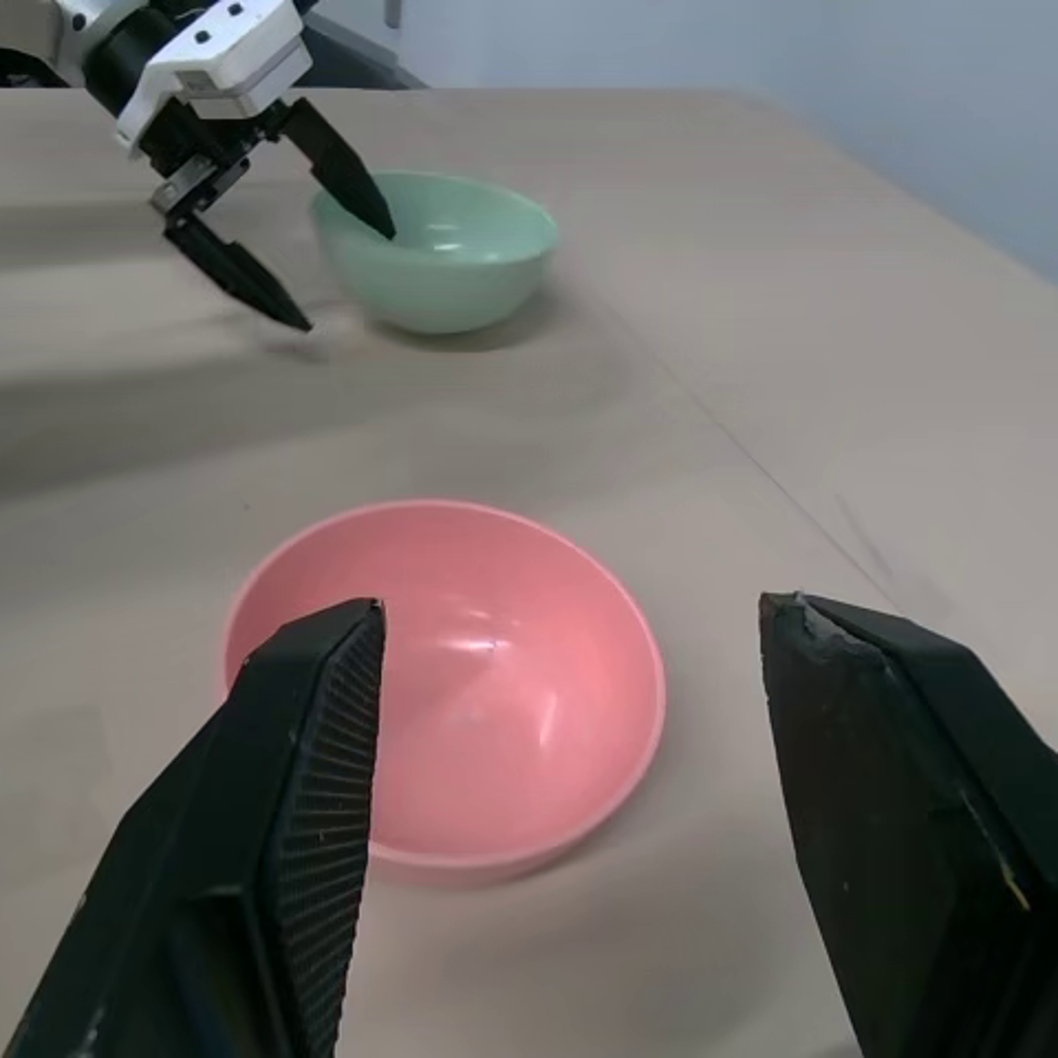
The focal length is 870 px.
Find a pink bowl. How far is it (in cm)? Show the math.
Position in the image: (450, 673)
Opposite edges: (324, 522), (594, 828)
Size in pixels = sqrt((594 - 324)^2 + (828 - 522)^2) = 408 px
Real size ≈ 13.1 cm
Distance from the camera = focal length * real size / size in pixels = 870 * 13.1 / 408 = 27.9 cm
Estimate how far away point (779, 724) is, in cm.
9.6
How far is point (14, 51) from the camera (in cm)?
35.6
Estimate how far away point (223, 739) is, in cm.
6.9
